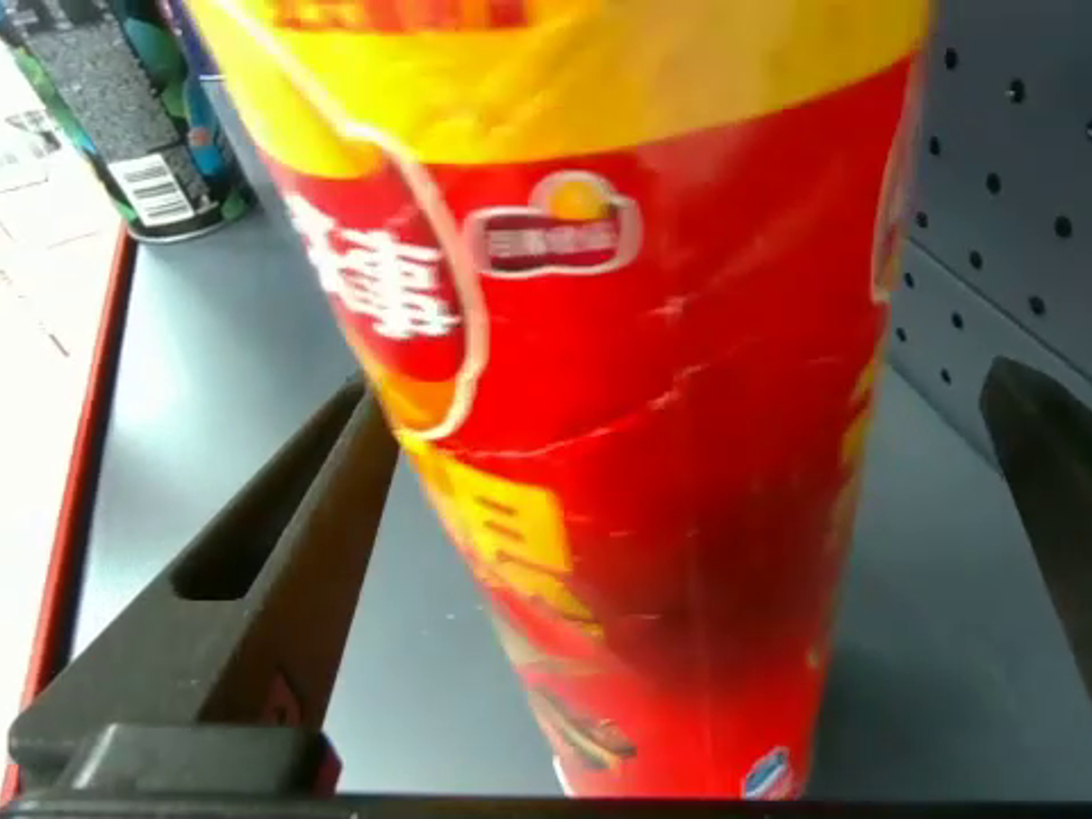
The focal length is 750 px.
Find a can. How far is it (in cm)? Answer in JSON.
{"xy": [94, 46], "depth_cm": 32.7}
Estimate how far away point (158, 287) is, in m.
0.356
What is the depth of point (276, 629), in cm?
7.8
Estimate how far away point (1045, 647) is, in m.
0.194
